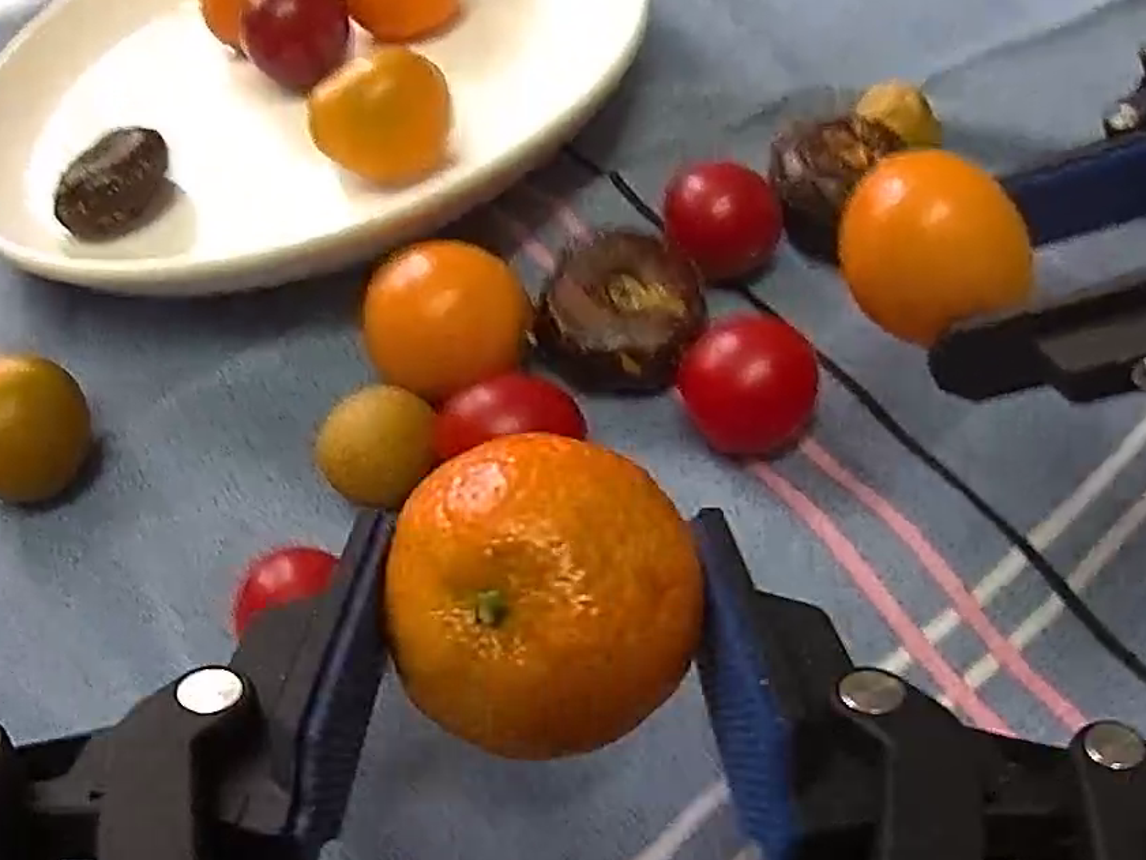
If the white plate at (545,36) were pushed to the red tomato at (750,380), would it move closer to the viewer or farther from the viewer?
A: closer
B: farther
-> A
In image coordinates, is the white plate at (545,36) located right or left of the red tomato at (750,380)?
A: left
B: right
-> A
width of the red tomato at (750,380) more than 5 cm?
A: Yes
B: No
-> B
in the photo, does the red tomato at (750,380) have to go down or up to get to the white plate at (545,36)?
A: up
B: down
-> A
